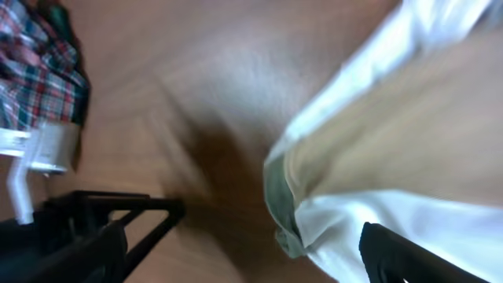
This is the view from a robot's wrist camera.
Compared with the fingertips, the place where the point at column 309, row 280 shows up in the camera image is lower.
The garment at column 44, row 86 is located 17.4 in from the end effector's fingertips.
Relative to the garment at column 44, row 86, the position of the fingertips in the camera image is lower.
